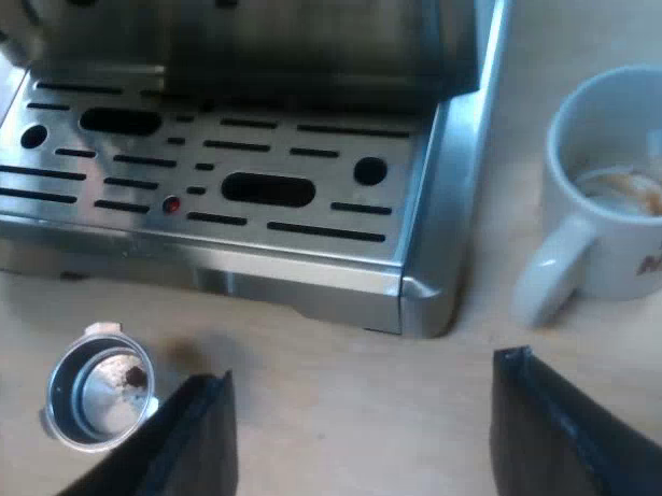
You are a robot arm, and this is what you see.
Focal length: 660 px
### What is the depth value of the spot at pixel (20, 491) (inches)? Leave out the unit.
15.3

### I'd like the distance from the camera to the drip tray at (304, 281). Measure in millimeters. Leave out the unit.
347

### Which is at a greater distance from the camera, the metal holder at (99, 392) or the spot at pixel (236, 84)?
spot at pixel (236, 84)

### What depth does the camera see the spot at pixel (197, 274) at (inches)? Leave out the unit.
14.8

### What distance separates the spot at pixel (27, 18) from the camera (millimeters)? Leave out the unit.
411

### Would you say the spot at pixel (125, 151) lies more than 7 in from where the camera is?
Yes

